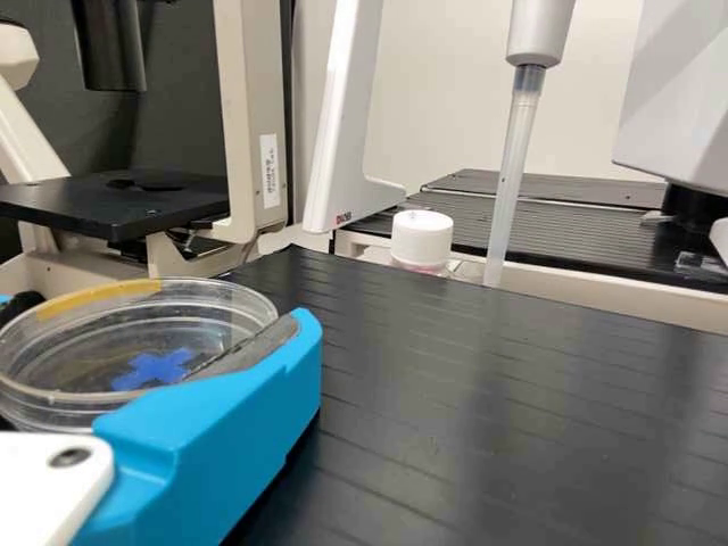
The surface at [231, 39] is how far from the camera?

By my estimate, the surface at [231, 39] is 342 mm from the camera.

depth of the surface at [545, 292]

The surface at [545, 292] appears at a camera distance of 359 mm.

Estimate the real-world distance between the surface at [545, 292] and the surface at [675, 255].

The vector from the surface at [545, 292] to the surface at [675, 255] has a length of 112 mm.

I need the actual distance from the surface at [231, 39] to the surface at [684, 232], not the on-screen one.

The Euclidean distance from the surface at [231, 39] to the surface at [684, 232] measures 405 mm.

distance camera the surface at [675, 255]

Relative to the camera, the surface at [675, 255] sits at a depth of 385 mm.

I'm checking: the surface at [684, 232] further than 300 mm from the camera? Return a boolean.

True

